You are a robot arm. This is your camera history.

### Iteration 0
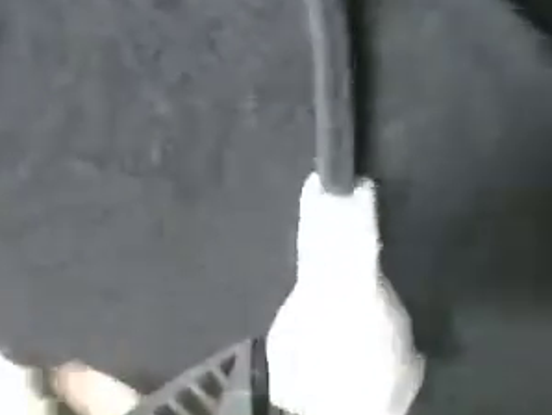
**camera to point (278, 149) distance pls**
0.113 metres

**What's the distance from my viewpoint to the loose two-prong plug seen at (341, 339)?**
0.133 metres

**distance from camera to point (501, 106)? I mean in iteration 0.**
0.095 metres

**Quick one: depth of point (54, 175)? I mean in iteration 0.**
0.135 metres


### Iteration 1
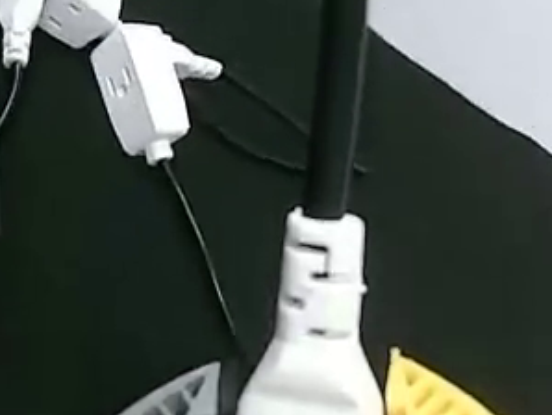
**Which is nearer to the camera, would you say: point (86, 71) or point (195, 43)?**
point (86, 71)

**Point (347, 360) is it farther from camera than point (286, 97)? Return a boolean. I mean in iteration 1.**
false

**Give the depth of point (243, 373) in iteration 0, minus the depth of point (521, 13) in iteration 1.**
-0.829 metres


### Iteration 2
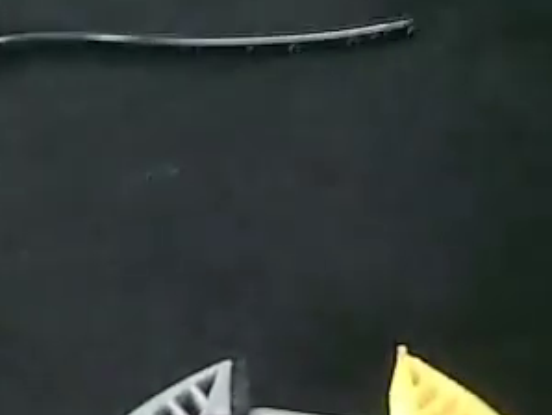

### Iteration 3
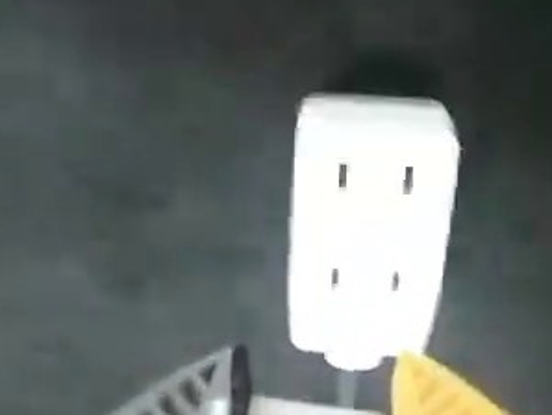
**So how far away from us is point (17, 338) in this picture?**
0.193 metres

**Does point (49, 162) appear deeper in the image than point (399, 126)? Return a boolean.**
true

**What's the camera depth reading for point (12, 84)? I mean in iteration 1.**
0.330 metres

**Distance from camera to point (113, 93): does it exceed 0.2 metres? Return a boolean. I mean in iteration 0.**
false

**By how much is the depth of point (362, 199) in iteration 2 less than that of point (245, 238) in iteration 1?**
0.187 metres

